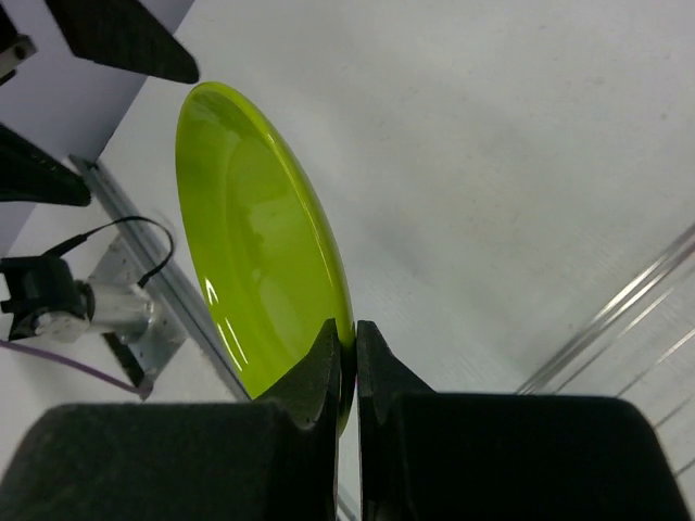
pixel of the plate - x=266, y=250
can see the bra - no
